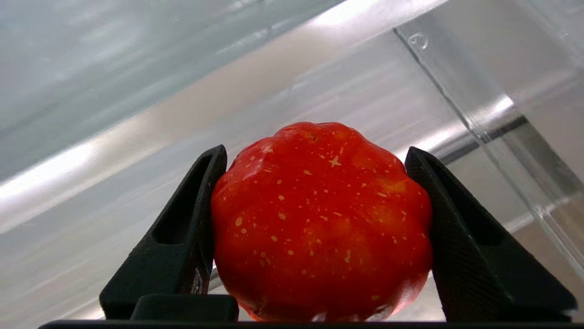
**Question:** What's the z-distance of the spot at (90, 293) from the camera? [mm] Return JSON.
**Answer:** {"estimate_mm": 199}

